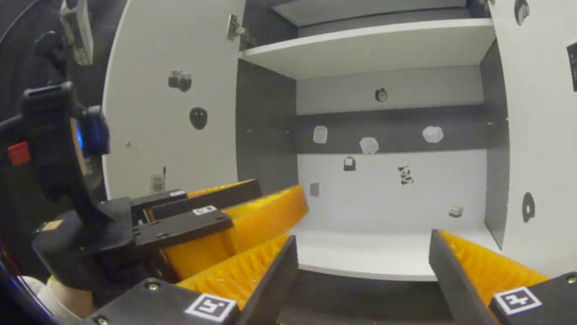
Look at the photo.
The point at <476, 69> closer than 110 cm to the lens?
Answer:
Yes
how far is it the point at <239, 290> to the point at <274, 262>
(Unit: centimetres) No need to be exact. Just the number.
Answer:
3
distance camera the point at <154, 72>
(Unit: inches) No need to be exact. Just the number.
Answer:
14
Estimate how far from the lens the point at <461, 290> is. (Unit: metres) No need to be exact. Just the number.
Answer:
0.08
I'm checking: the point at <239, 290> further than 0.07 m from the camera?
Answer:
Yes
